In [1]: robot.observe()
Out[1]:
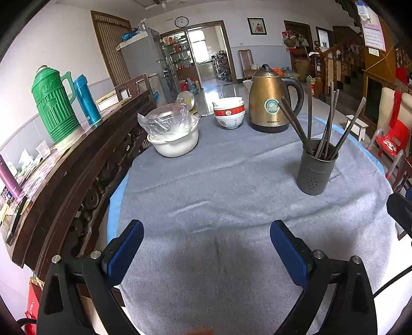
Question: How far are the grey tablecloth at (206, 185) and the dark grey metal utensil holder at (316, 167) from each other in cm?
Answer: Around 26 centimeters, point to point.

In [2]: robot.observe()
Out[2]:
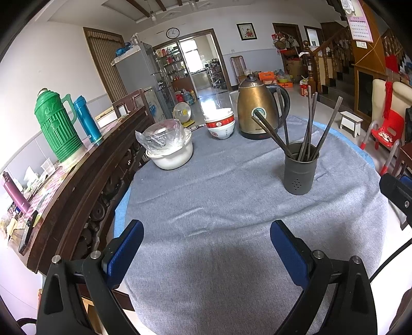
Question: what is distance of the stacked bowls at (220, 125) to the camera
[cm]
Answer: About 56 centimeters from the camera.

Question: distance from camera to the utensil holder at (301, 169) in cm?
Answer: 28 centimeters.

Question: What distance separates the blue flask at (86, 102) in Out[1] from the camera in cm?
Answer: I'd say 45 centimeters.

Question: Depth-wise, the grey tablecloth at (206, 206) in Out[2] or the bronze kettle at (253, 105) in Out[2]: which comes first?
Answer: Pretty sure it's the grey tablecloth.

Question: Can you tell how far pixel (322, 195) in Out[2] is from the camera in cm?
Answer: It's roughly 30 centimeters from the lens.

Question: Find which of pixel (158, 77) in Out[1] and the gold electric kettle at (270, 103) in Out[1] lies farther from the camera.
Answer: That would be pixel (158, 77) in Out[1].

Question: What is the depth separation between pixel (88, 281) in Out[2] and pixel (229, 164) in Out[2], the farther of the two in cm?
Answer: 45 centimeters, approximately.

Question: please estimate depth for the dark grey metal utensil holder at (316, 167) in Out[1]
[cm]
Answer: Close to 24 centimeters.

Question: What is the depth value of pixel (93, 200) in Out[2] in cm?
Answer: It's about 39 centimeters away.

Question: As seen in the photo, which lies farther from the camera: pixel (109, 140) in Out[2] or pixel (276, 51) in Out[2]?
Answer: Pixel (276, 51) in Out[2] is farther.

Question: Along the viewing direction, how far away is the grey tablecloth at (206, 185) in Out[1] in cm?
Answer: It's 39 centimeters away.

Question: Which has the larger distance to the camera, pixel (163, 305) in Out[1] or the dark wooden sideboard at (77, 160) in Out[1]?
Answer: It's the dark wooden sideboard at (77, 160) in Out[1].

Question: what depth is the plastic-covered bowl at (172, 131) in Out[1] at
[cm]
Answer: The depth is 45 centimeters.

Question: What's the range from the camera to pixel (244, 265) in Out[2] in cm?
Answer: 25 centimeters.

